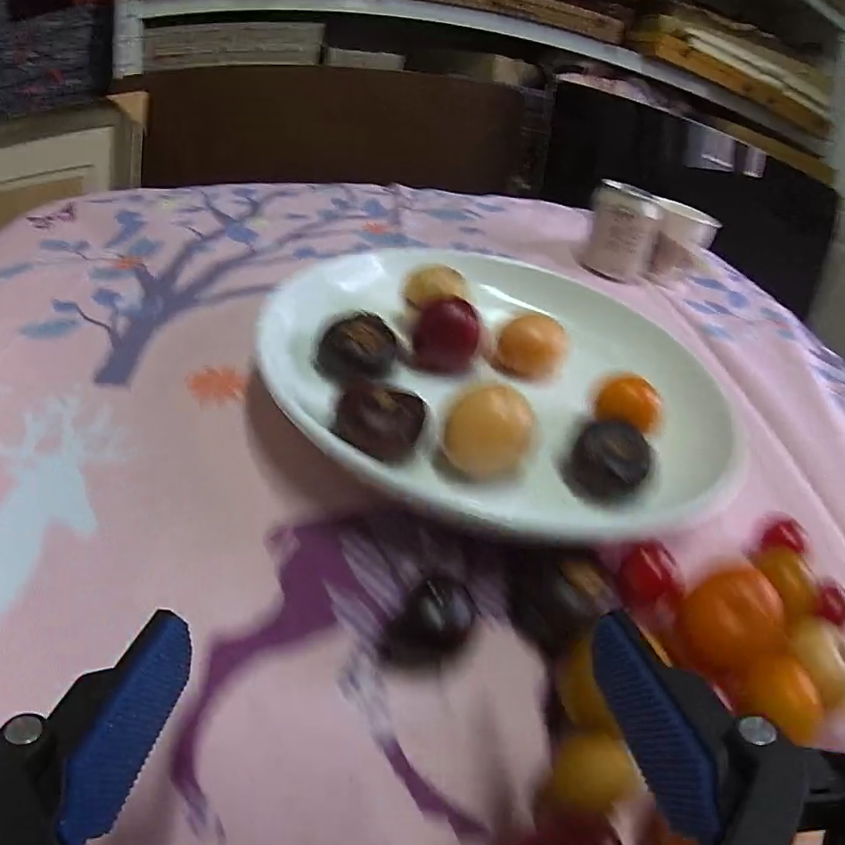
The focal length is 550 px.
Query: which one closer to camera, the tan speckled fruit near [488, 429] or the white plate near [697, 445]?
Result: The tan speckled fruit
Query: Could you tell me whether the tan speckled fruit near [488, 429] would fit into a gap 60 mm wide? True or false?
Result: True
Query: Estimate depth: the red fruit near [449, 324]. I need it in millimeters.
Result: Approx. 273 mm
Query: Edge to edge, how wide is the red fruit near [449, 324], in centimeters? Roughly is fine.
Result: Approx. 4 cm
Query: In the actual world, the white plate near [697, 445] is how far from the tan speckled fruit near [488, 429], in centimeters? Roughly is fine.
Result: Approx. 13 cm
